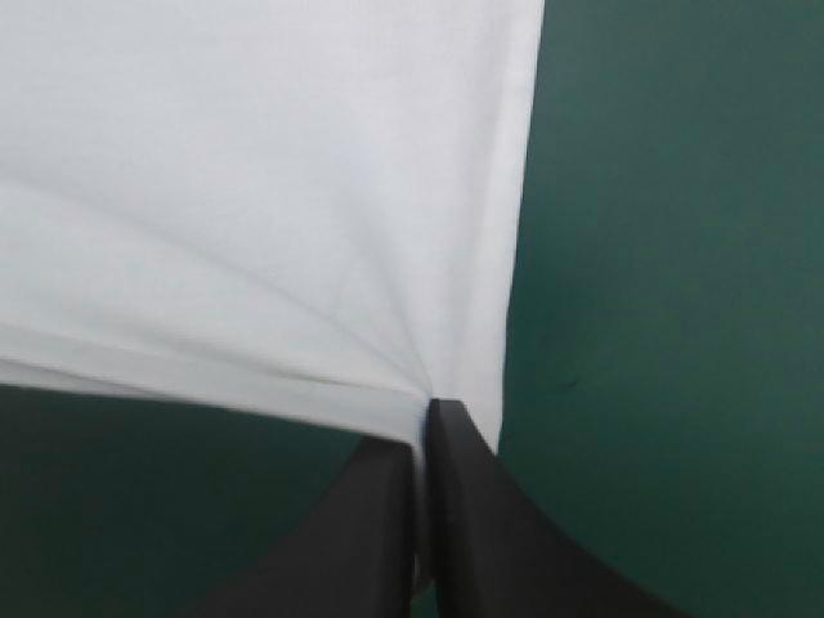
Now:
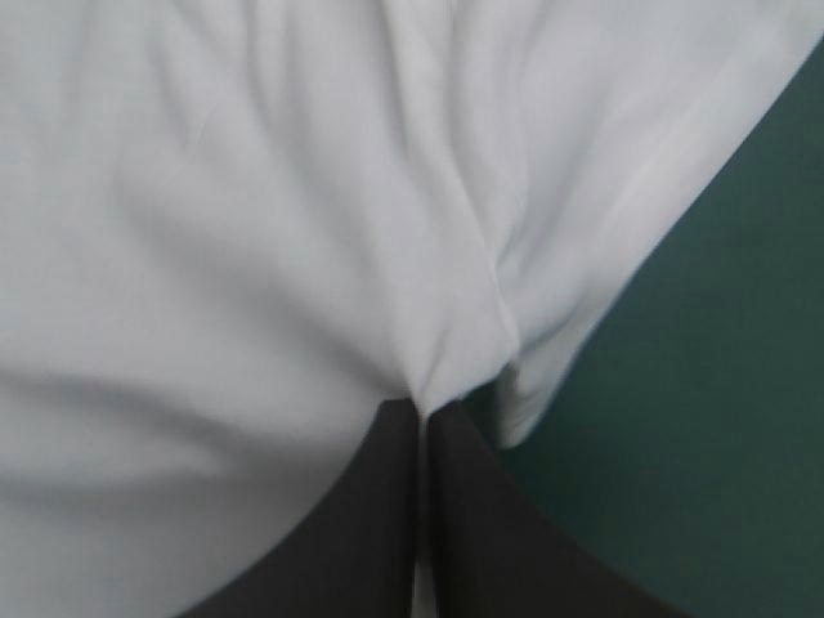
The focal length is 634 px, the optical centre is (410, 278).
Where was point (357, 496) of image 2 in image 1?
on the gripper
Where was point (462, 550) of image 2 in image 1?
on the gripper
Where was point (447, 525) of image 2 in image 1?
on the gripper
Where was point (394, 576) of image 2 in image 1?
on the gripper
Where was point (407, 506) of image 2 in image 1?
on the gripper
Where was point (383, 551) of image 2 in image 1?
on the gripper
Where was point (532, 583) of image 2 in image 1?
on the gripper
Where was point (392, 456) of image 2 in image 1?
on the gripper
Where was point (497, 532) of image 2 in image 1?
on the gripper
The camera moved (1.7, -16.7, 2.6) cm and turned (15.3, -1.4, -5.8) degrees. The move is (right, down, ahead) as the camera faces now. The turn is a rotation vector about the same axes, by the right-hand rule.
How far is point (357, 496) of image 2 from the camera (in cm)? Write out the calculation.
Same point in image 1: it moves with the camera, so can't triangulate
Depth by eye ≈ 8.5 cm
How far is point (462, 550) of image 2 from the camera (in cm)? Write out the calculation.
Same point in image 1: it moves with the camera, so can't triangulate
Depth by eye ≈ 7.3 cm
